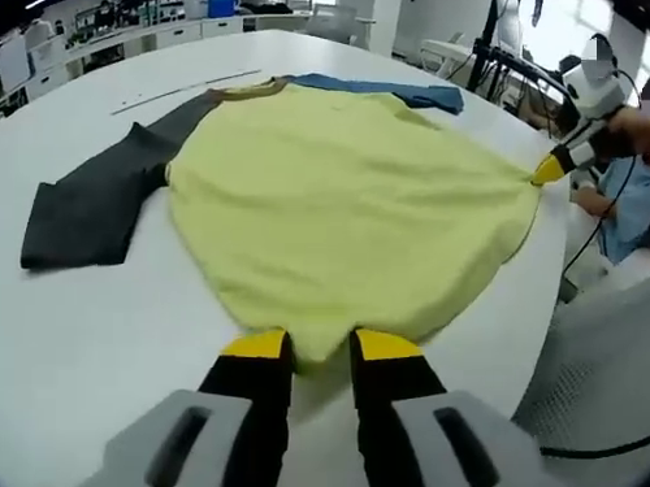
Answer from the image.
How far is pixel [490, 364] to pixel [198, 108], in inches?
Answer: Around 16 in.
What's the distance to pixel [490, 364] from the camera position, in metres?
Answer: Approximately 0.14 m.
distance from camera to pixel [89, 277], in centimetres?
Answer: Looks like 14 cm.
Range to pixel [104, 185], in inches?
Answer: Approximately 8 in.
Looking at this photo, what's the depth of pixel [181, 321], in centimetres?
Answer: Maybe 14 cm.
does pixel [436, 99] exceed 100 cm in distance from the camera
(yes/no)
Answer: No.
